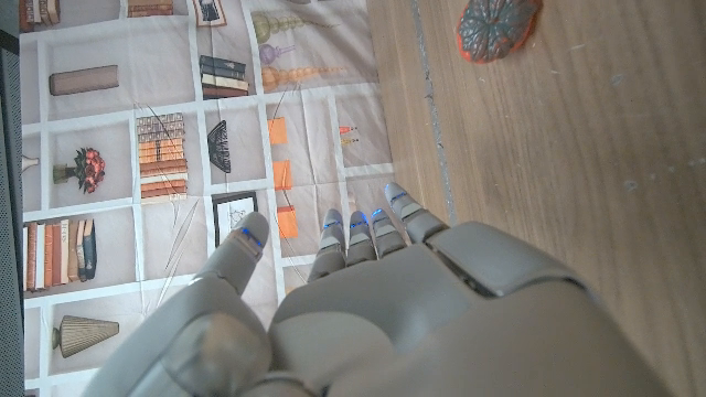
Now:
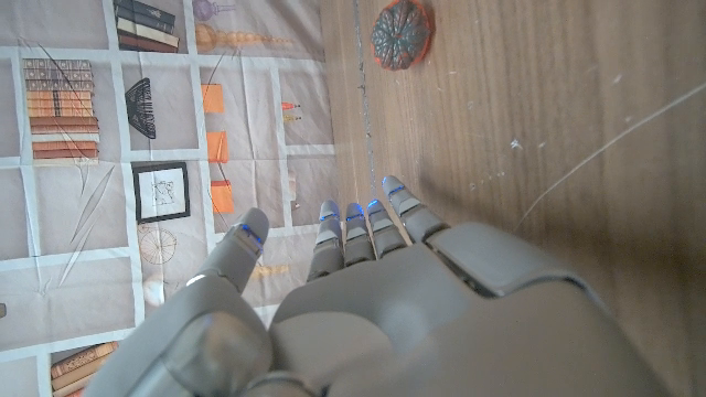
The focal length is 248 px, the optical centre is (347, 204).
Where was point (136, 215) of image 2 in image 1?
[215, 242]
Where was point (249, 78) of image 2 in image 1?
[309, 108]
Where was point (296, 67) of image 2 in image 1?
[351, 92]
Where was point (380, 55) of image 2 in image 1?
[470, 48]
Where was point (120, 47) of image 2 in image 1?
[204, 98]
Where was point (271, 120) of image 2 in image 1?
[330, 145]
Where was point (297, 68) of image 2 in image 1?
[352, 93]
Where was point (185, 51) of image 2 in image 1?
[254, 92]
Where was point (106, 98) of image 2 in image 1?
[193, 142]
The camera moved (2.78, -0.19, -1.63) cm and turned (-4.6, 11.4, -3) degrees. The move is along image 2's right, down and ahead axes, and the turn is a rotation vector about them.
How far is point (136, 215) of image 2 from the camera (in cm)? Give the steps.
In image 1: (215, 242)
Lens distortion: small
Corrected for the turn = (215, 242) rotated by (4.6, -11.4, 3) degrees = (143, 216)
Disparity in x = 143 − 136 = 7 px, too small to triangulate
Estimated depth ≈ 48.3 cm
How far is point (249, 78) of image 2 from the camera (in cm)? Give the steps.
In image 1: (309, 108)
Lens distortion: small, but non-square pixels can throw off triangulation
Estimated depth ≈ 53.1 cm
